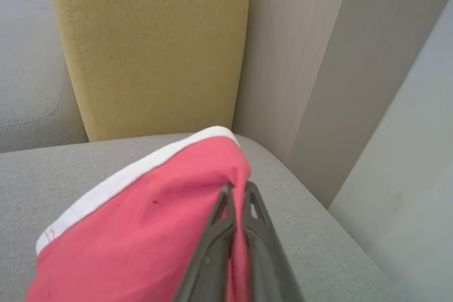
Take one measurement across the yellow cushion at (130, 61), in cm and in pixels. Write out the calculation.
Real size: about 29.1 cm
Edge pixels: (66, 61), (241, 61)
Apparent size = 241 - 66 = 175 px
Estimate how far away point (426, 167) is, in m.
0.385
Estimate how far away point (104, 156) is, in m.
0.306
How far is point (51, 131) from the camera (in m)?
0.428
